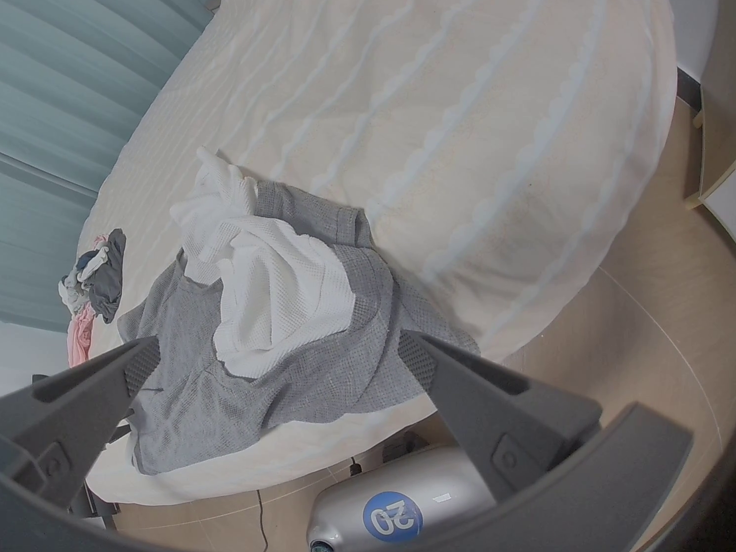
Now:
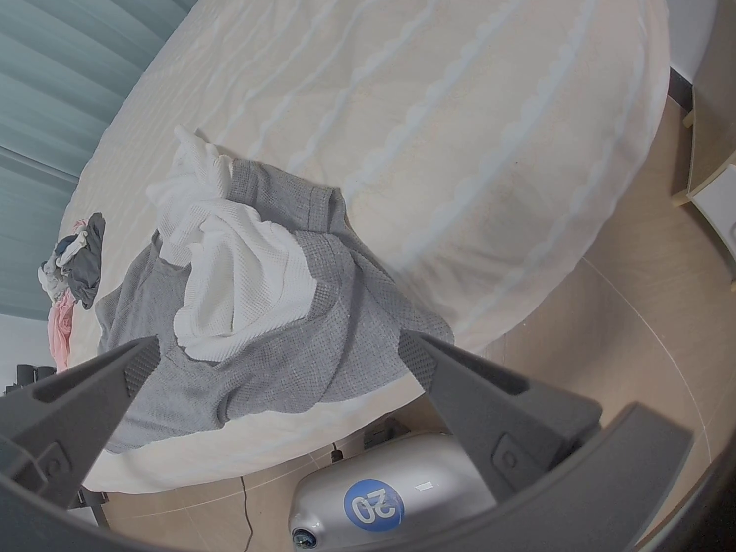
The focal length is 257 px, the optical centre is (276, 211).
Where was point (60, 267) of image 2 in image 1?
[81, 281]
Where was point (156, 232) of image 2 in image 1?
[181, 251]
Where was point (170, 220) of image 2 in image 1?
[195, 239]
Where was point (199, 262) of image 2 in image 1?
[232, 277]
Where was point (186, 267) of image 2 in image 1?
[214, 284]
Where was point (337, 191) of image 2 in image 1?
[361, 212]
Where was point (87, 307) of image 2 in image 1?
[107, 321]
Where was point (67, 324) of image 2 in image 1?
[86, 337]
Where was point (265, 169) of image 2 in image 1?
[289, 191]
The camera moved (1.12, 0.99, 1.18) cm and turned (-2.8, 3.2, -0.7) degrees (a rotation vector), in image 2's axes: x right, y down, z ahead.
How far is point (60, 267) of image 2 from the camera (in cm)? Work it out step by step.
Same point in image 1: (81, 281)
Lens distortion: too large to triangulate
Depth ≈ 60.8 cm
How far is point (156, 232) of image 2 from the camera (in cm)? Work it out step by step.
Same point in image 1: (181, 251)
Lens distortion: small
Without the rotation = (181, 251) rotated by (2.8, -3.2, 0.7) degrees = (165, 238)
Shift in x = 165 - 156 = 9 px, too small to triangulate
Depth ≈ 39.4 cm
